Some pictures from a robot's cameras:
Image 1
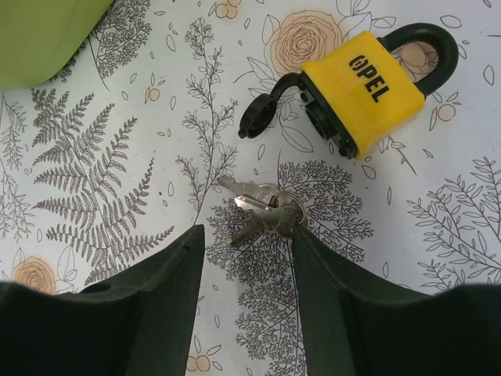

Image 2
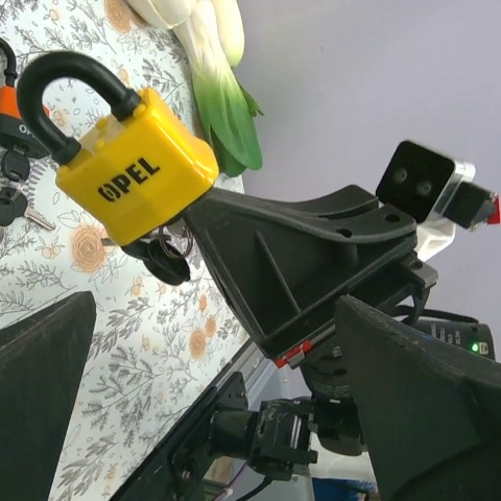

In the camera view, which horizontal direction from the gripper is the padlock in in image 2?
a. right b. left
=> b
